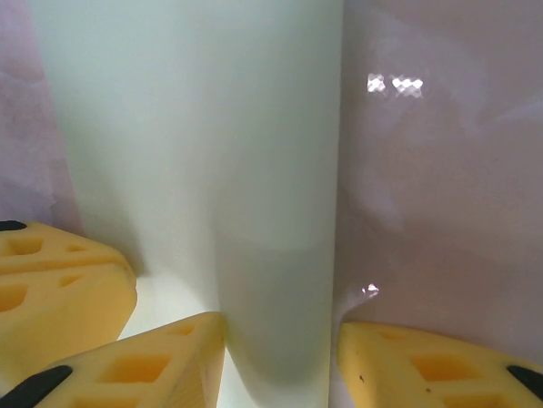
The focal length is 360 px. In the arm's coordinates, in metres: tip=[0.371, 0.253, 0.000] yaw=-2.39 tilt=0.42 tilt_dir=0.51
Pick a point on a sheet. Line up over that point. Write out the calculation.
Sheet: pixel (276, 290)
Going straight down, the gripper lands at: (292, 328)
Error right in the picture ≈ -0.002 m
Error up in the picture ≈ 0.015 m
Picture right, in the arm's axes = (cos(yaw), sin(yaw)) = (cos(-2.39), sin(-2.39)) = (-0.731, -0.683)
Picture up, in the arm's axes = (-sin(yaw), cos(yaw)) = (0.683, -0.731)
Move = error right × picture right + error up × picture up = -0.002 × (-0.731, -0.683) + 0.015 × (0.683, -0.731) = (0.012, -0.010) m
New position = tip + move = (0.371, 0.253) + (0.012, -0.010) = (0.383, 0.243) m
Distance to move = √(0.012² + (-0.010)²) = 0.016 m
Lined up before the move (within 0.02 m)? 0.016 < 0.02, so yes
